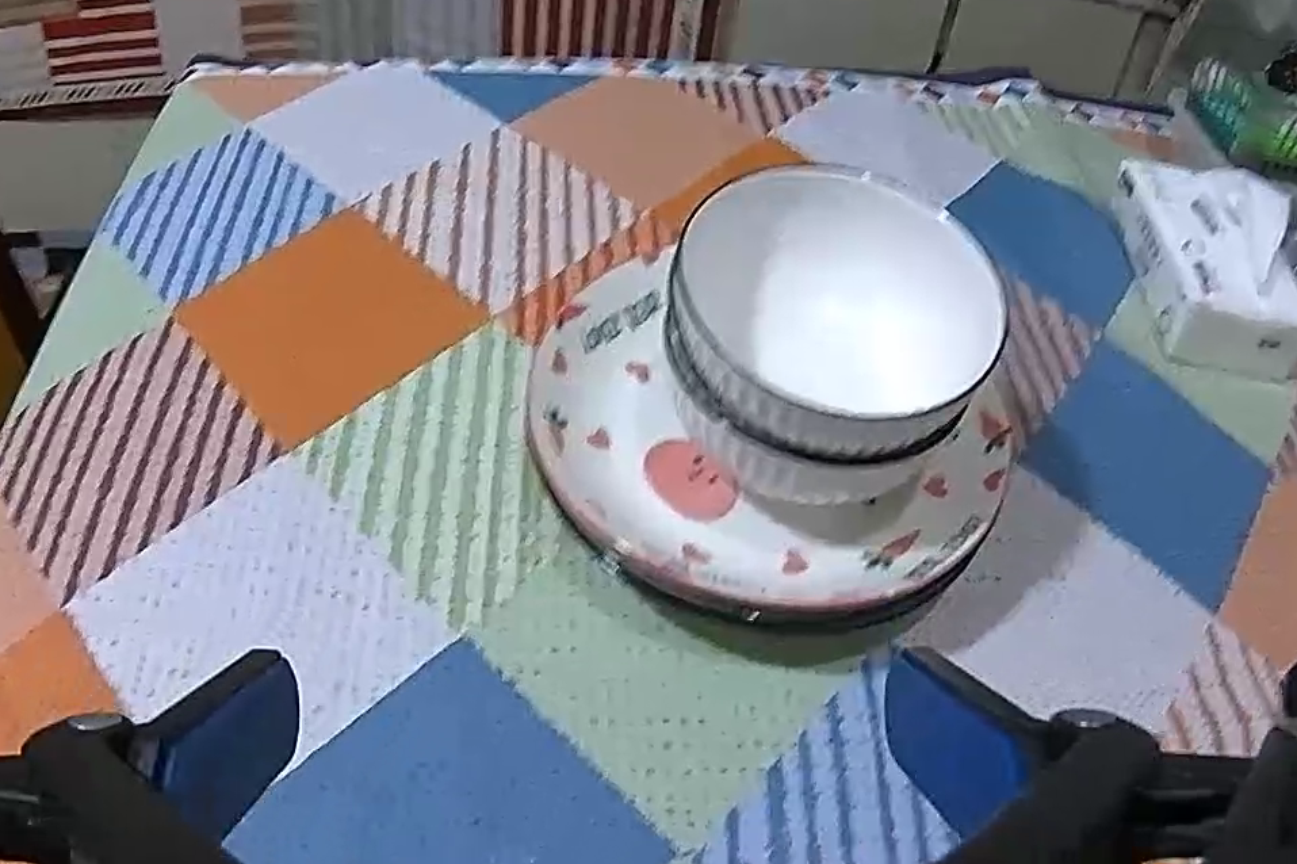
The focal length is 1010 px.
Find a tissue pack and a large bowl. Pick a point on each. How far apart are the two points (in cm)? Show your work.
Tissue pack: at (1204, 234), depth ≈ 49.5 cm
Large bowl: at (836, 308), depth ≈ 36.5 cm
Offset across the image ≈ 27.3 cm
Depth offset = 49.5 - 36.5 = 13.0 cm
Total distance = √(offset across the image² + depth offset²) = √(27.3² + 13.0²) = 30.2 cm
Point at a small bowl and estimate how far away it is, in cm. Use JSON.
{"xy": [789, 478], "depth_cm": 34.7}
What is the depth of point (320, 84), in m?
0.643
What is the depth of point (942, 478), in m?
0.399
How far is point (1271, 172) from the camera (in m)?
0.545
